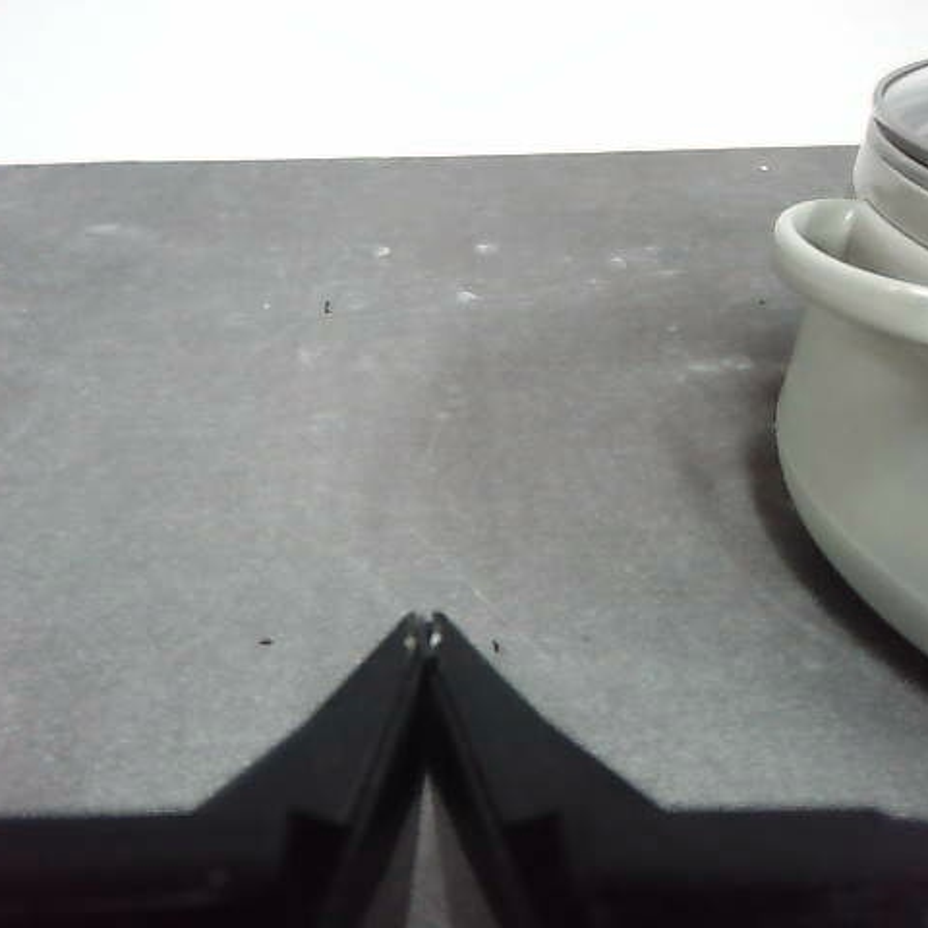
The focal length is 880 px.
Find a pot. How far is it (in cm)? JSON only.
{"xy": [901, 420], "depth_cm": 23.1}
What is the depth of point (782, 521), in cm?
32.0
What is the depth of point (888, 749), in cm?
23.9
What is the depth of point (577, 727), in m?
0.247
